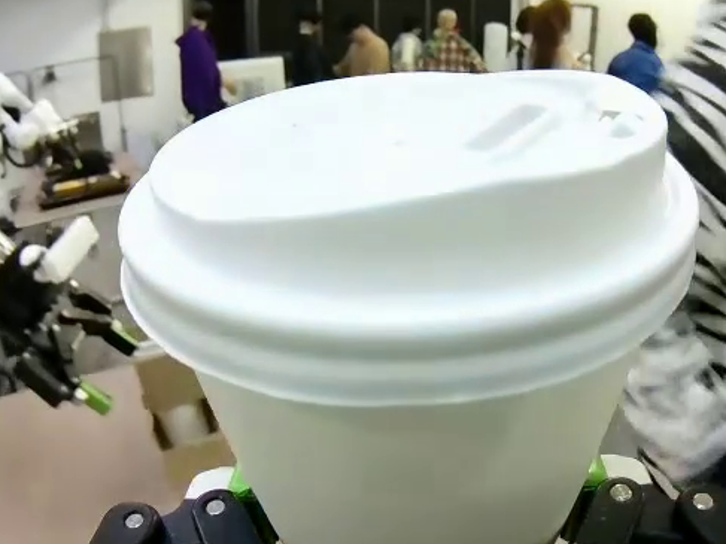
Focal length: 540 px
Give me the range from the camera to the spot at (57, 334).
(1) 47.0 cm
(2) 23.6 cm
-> (1) 47.0 cm
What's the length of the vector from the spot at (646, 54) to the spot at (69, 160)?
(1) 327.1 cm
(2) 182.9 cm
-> (1) 327.1 cm
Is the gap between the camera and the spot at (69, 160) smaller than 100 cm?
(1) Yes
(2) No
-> (2) No
